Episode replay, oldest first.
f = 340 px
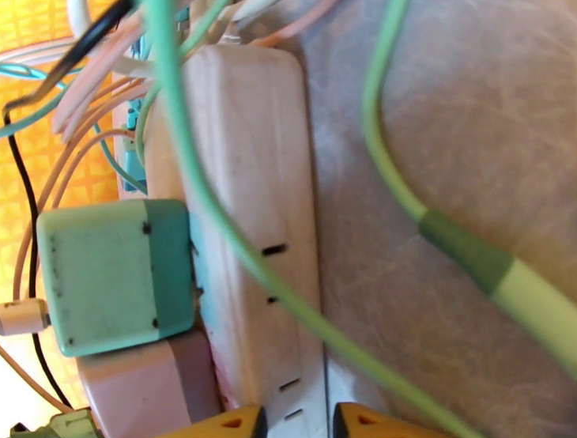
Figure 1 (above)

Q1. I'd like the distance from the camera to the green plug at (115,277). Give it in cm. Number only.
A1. 7.7

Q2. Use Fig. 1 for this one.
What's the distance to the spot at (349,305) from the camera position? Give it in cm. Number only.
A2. 9.0

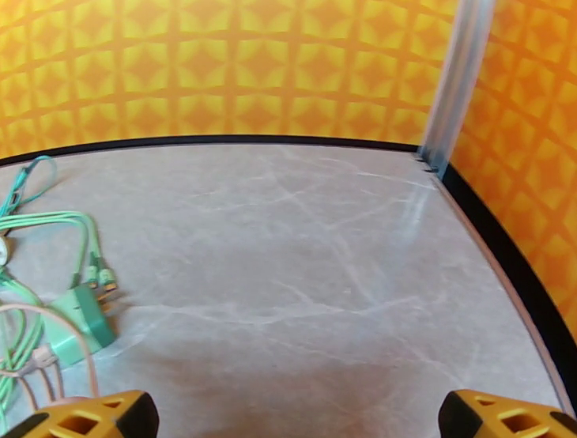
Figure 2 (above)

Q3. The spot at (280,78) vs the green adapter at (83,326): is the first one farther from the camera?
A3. yep

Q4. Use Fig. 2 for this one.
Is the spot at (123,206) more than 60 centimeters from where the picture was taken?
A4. nope

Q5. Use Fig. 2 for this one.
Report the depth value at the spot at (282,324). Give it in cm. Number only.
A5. 21.8

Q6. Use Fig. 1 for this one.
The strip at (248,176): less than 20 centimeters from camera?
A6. yep

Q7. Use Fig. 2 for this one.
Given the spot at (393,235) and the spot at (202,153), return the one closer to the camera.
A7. spot at (393,235)

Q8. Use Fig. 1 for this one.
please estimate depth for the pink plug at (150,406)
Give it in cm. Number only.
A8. 8.4

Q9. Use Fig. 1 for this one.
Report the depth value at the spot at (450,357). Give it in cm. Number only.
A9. 6.3

